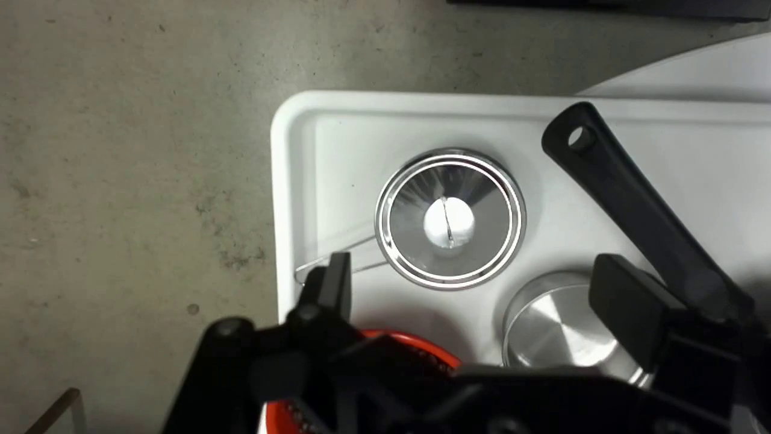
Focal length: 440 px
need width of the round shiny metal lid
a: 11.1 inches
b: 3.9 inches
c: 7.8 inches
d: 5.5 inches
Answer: b
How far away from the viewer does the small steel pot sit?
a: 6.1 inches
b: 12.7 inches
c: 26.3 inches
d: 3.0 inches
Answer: b
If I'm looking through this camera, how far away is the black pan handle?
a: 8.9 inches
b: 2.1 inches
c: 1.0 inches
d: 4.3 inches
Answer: a
